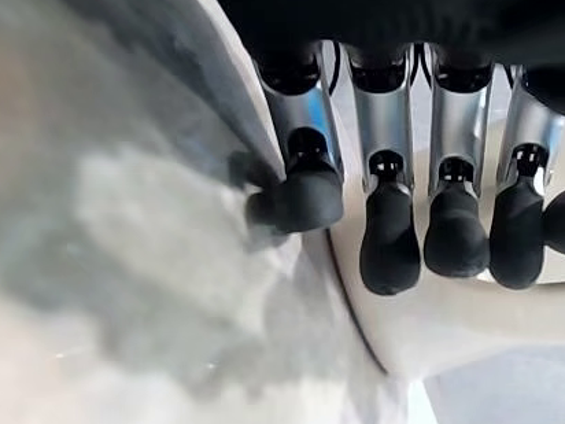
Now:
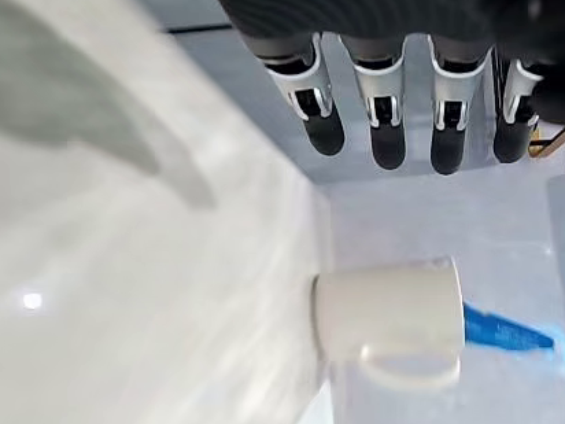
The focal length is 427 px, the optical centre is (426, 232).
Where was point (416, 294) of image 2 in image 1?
hidden
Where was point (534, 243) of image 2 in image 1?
out of view
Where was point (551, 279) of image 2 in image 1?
out of view
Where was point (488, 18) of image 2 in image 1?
on the gripper
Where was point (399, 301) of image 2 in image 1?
hidden
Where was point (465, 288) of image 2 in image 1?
out of view
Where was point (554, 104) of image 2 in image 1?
on the gripper
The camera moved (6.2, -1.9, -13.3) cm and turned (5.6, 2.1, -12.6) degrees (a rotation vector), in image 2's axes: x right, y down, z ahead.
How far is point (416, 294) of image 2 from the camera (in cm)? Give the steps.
Match in image 1: hidden, so can't triangulate
Depth ≈ 37.3 cm
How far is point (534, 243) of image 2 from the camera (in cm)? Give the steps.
Match in image 1: out of view, so can't triangulate
Depth ≈ 52.7 cm
